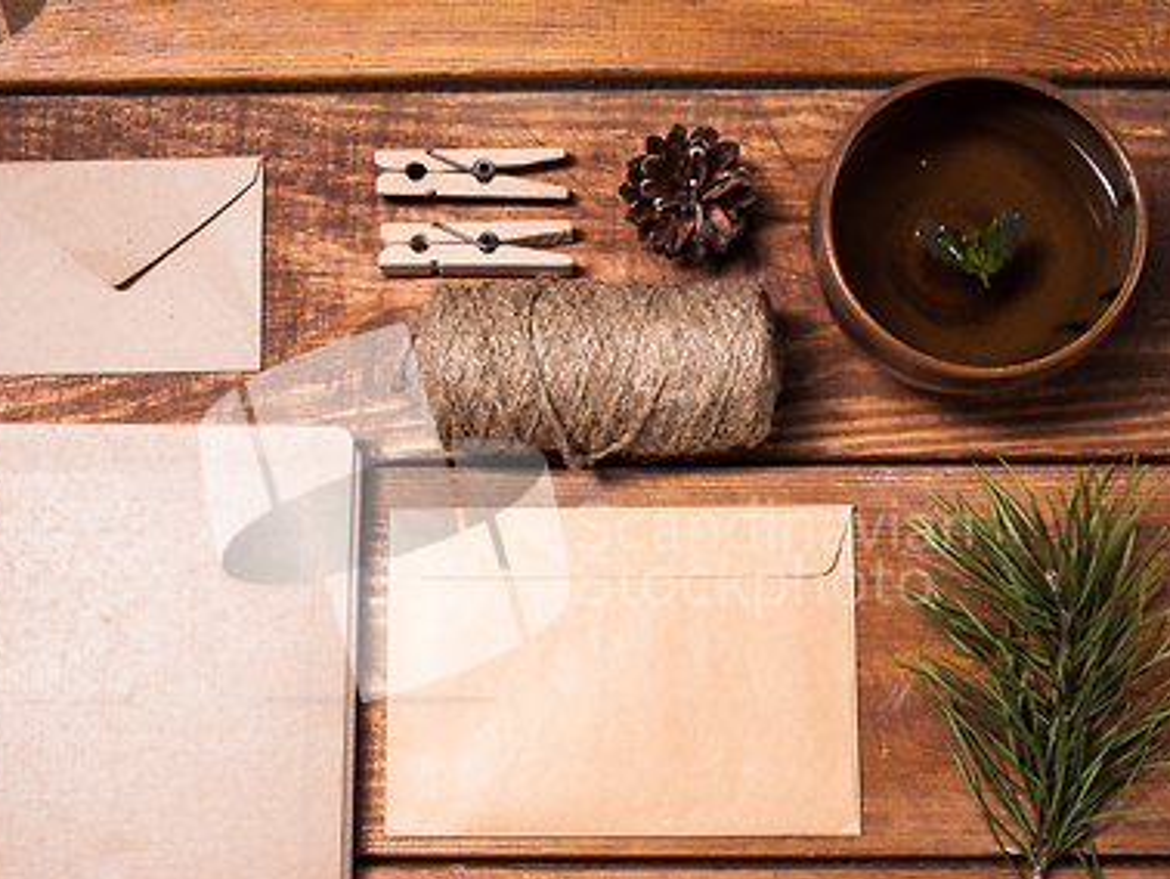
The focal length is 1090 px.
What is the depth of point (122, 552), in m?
0.428
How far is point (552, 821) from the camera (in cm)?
42.1
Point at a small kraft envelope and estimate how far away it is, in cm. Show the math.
Location: (623, 673)
Endpoints: (388, 679), (852, 673)
Size in the image = sqrt((852 - 388)^2 + (679 - 673)^2) = 464 px
True size: about 18.0 cm
Distance from the camera = focal length * true size / size in the image = 1090 * 18.0 / 464 = 42.3 cm
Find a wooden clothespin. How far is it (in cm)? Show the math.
Location: (475, 249)
Endpoints: (382, 252), (574, 236)
Size in the image = sqrt((574 - 382)^2 + (252 - 236)^2) = 193 px
True size: about 7.6 cm
Distance from the camera = focal length * true size / size in the image = 1090 * 7.6 / 193 = 42.9 cm
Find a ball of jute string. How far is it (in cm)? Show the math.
Location: (602, 366)
Endpoints: (416, 357), (778, 372)
Size in the image = sqrt((778 - 416)^2 + (372 - 357)^2) = 362 px
True size: about 13.4 cm
Distance from the camera = focal length * true size / size in the image = 1090 * 13.4 / 362 = 40.3 cm
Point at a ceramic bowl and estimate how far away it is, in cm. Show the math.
Location: (973, 187)
Endpoints: (812, 239), (1146, 221)
Size in the image = sqrt((1146 - 812)^2 + (239 - 221)^2) = 334 px
True size: about 12.6 cm
Distance from the camera = focal length * true size / size in the image = 1090 * 12.6 / 334 = 41.1 cm
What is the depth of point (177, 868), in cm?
41.9
